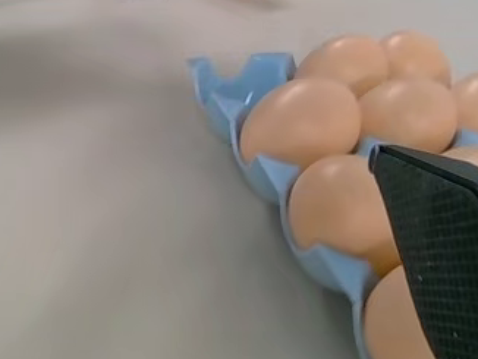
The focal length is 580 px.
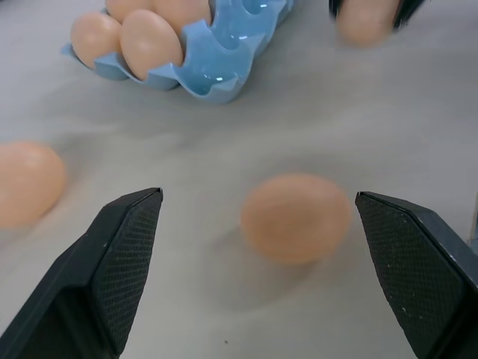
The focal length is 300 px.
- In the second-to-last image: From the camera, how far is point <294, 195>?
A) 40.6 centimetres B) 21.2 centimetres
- B) 21.2 centimetres
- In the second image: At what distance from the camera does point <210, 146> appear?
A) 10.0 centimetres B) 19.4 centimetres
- B) 19.4 centimetres
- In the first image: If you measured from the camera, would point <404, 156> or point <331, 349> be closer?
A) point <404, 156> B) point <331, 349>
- A) point <404, 156>
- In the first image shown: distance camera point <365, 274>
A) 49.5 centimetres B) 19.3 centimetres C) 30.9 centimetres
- B) 19.3 centimetres
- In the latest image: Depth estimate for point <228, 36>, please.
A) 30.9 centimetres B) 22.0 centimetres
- B) 22.0 centimetres
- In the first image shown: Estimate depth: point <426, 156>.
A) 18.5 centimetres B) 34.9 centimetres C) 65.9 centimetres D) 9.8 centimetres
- D) 9.8 centimetres
